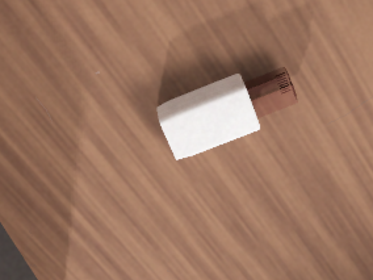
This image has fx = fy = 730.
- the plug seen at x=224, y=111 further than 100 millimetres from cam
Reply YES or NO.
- YES
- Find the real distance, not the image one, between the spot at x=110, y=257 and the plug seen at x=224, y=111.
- 80 millimetres
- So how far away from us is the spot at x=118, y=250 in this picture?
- 286 millimetres
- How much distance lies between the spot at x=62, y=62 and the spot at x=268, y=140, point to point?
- 80 millimetres
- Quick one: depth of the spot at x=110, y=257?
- 287 millimetres
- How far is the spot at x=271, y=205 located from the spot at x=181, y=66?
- 68 millimetres
